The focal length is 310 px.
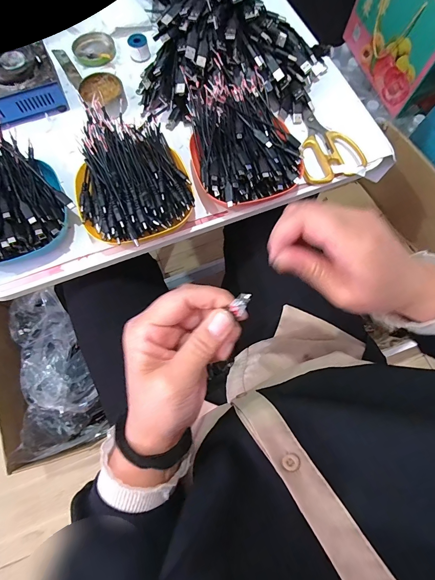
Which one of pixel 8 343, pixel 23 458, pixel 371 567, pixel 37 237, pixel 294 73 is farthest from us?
pixel 8 343

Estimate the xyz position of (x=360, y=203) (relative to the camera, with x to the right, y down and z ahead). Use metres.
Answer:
(0.377, -0.229, 0.817)

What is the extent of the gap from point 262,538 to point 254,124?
15.97 inches

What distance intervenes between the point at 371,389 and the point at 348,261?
107mm

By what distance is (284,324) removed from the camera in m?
0.449

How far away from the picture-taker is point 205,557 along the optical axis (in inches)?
7.00

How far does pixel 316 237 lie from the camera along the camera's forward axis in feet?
0.677

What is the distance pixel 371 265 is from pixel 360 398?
0.103m

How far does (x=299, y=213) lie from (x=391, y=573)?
0.208 m

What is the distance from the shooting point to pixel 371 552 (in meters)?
0.169

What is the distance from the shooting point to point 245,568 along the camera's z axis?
6.76 inches

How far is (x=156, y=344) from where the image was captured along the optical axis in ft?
0.677

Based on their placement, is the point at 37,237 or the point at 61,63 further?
the point at 61,63

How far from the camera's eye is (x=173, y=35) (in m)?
0.438

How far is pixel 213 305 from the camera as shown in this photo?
0.681ft

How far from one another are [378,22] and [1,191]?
0.954m

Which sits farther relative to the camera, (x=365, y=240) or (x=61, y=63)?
(x=61, y=63)

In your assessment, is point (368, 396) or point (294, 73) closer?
point (368, 396)

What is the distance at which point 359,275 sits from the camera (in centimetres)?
20.9

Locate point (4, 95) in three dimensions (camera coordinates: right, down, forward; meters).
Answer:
(-0.288, -0.263, 0.417)

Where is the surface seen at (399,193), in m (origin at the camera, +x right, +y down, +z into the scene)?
(0.431, -0.228, 0.729)

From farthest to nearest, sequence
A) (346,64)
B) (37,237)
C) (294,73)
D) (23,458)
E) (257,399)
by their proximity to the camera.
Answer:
(346,64) → (23,458) → (294,73) → (37,237) → (257,399)

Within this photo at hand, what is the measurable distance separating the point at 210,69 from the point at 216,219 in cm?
20.9
